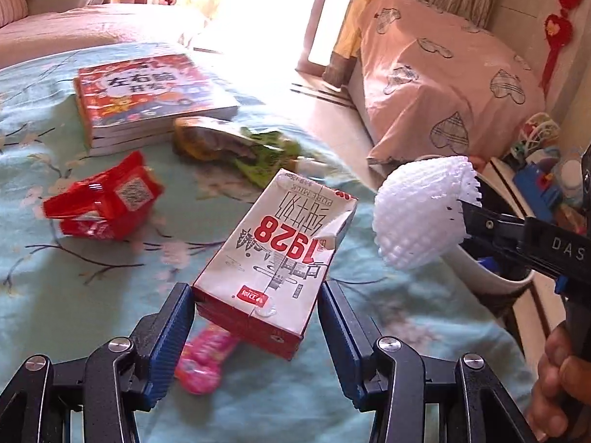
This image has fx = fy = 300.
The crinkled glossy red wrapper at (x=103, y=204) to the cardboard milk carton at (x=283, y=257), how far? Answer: Estimated: 11.0 centimeters.
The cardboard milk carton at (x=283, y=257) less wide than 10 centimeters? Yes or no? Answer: yes
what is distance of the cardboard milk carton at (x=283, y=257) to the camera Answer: Looks like 12.5 centimeters.
